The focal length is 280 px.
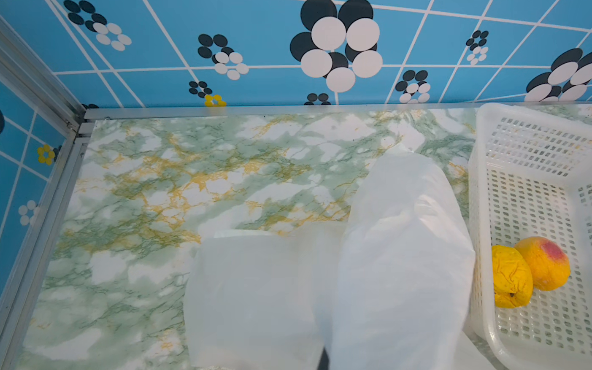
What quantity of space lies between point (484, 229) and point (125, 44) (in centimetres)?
55.8

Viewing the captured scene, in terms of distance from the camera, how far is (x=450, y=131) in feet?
1.655

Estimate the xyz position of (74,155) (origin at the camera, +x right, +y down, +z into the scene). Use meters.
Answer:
(-0.352, -0.047, 0.528)

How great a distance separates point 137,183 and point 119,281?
13.5 cm

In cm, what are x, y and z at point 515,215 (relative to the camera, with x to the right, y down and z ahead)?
(36.9, 4.9, 42.3)

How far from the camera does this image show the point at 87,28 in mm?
441

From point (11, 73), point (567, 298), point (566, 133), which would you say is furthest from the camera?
point (11, 73)

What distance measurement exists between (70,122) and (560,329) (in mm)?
833

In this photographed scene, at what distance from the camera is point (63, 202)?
480mm

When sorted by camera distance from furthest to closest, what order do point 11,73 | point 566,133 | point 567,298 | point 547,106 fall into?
point 547,106 > point 11,73 > point 566,133 > point 567,298

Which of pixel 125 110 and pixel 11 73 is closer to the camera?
pixel 11 73

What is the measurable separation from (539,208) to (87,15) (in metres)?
0.740

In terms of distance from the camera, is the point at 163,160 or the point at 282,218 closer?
the point at 282,218

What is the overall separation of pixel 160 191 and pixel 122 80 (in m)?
0.194

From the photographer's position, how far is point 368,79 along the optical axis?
1.688 ft

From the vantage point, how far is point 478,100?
55.7 centimetres

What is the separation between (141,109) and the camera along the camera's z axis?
1.822ft

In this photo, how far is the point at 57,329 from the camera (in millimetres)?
397

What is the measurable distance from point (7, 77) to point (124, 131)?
0.469 ft

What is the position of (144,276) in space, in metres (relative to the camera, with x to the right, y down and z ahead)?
(-0.194, 0.112, 0.418)

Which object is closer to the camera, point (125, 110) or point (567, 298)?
point (567, 298)

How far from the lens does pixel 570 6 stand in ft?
1.267

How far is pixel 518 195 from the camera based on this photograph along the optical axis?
1.434 ft
